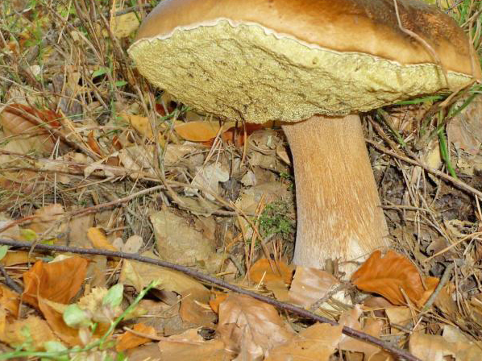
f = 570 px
the curled dry leaf at (390,277) observed depth (centimetres): 41.1
depth at the mushroom stem at (334,192) (centimetres): 43.2
the spot at (398,296) range from camera (centimetres): 40.4
distance camera to the dry brown leaf at (157,274) (centimetres): 40.7
lens-to-spot at (258,205) distance (centimetres): 49.7
depth at the spot at (309,243) (centimetres): 43.7
the spot at (445,194) z-depth (centimetres): 46.1
